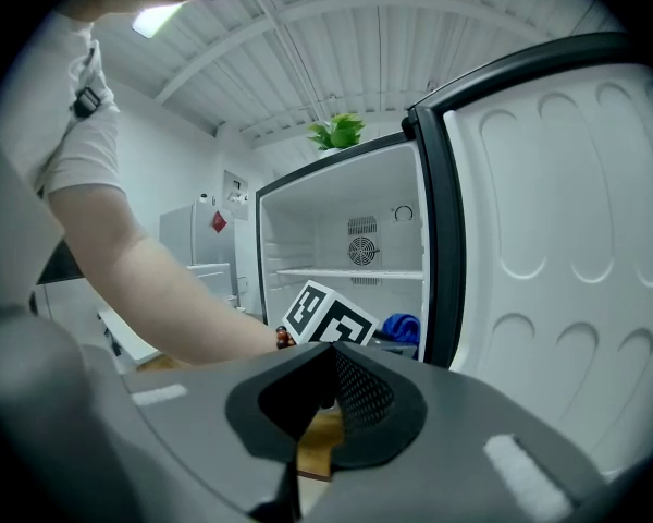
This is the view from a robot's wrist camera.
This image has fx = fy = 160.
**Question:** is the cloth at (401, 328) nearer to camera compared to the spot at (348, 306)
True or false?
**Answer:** False.

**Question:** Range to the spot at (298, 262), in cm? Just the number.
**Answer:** 50.5

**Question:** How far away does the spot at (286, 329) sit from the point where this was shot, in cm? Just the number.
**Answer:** 18.8

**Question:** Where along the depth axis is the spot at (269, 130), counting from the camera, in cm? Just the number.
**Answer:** 207.7

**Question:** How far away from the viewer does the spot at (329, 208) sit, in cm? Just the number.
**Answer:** 50.0

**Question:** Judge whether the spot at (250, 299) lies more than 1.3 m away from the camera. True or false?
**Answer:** True.

